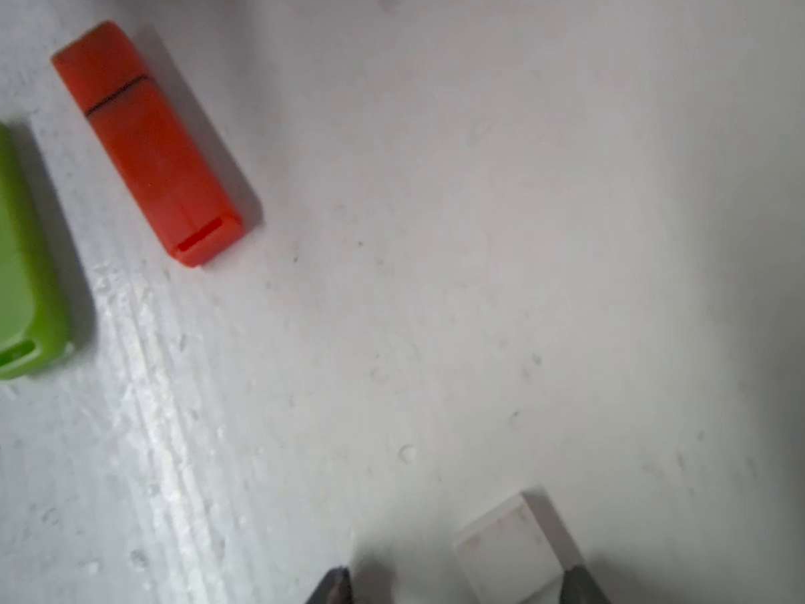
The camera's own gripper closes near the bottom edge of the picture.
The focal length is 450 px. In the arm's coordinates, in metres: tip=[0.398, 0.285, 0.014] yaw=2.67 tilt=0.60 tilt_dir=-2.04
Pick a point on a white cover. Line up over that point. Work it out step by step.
White cover: at (511, 551)
Going straight down, the gripper lands at: (457, 592)
Gap right in the image ≈ 0.012 m
Gap up in the image ≈ 0.008 m
Image right, in the arm's axes = (cos(yaw), sin(yaw)) = (cos(2.67), sin(2.67)) = (-0.891, 0.454)
Image up, in the arm's axes = (-sin(yaw), cos(yaw)) = (-0.454, -0.891)
Move = gap right × image right + gap up × image up = 0.012 × (-0.891, 0.454) + 0.008 × (-0.454, -0.891) = (-0.014, -0.002) m
New position = tip + move = (0.398, 0.285) + (-0.014, -0.002) = (0.384, 0.283) m
Distance to move = √((-0.014)² + (-0.002)²) = 0.014 m
Lined up before the move (within 0.02 m)? 0.014 < 0.02, so yes
